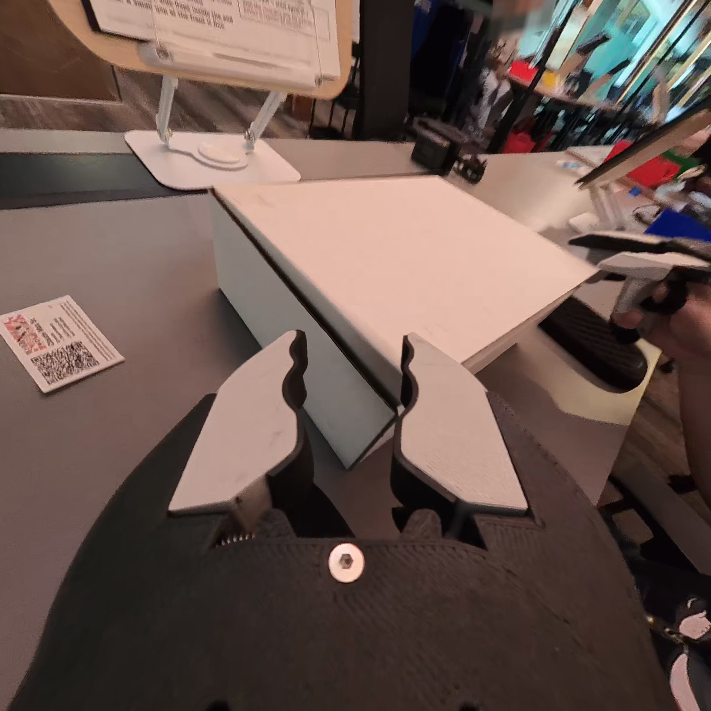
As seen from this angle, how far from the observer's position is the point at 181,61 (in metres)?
0.303

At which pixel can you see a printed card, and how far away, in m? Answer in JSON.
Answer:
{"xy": [61, 342], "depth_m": 0.237}

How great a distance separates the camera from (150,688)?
0.038 meters

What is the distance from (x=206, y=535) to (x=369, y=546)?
0.031 m

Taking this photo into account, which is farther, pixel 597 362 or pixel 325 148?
pixel 325 148

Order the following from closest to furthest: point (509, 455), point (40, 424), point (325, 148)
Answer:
point (509, 455)
point (40, 424)
point (325, 148)

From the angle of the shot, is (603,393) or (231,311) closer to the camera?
(231,311)

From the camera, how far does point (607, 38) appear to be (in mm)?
3085

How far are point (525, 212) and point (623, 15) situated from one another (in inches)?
249.93

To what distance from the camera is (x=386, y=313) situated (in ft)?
0.587

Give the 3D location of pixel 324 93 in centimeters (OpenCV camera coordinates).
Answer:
(-4.4, -37.6, 42.8)

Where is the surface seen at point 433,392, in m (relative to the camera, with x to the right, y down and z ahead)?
(0.024, 0.011, 0.092)

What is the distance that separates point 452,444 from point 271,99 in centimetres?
56.9

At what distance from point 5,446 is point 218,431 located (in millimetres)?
218

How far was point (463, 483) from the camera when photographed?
0.066 metres

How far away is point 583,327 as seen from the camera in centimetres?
44.9

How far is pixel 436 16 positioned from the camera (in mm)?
2399

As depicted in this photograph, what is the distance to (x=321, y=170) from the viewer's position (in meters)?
0.567

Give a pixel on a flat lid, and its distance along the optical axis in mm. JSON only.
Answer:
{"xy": [384, 254], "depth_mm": 225}
